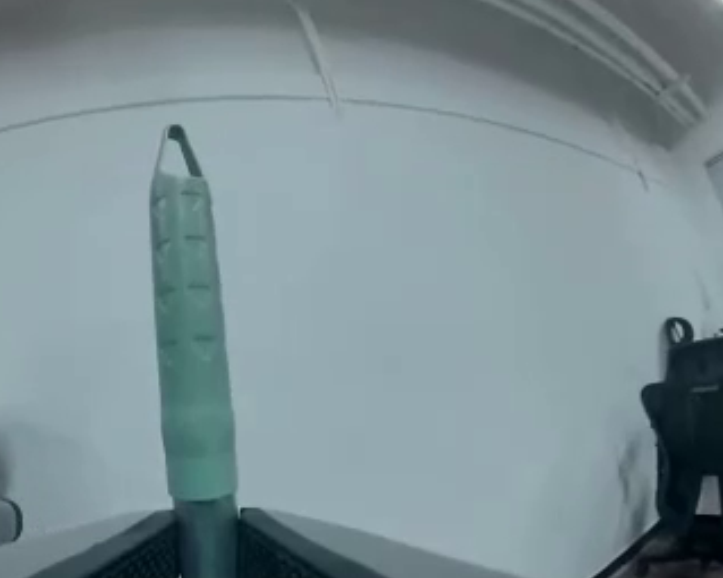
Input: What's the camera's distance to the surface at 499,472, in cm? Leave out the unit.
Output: 112
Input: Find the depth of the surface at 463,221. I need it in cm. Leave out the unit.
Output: 137
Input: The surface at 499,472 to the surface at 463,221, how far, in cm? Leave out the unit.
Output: 87
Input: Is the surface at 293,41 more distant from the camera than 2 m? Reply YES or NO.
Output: NO.
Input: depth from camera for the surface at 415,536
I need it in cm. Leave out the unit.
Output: 93
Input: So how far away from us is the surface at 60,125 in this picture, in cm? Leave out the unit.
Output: 83
